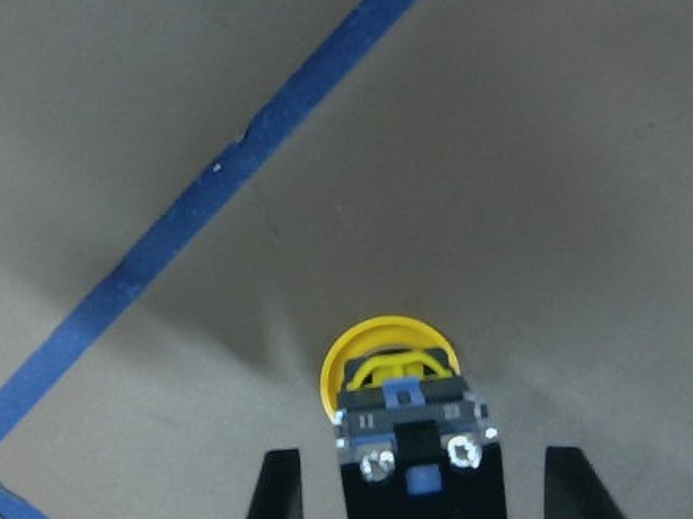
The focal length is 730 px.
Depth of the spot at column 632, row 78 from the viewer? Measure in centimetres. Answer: 19.3 cm.
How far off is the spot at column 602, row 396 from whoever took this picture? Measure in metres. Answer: 0.213 m.
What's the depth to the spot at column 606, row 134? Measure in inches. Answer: 7.7 in.
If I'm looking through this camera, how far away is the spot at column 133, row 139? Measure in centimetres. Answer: 19.1 cm.
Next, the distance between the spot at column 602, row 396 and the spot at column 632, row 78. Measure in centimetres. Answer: 9.1 cm.
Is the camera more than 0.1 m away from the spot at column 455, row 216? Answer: Yes.
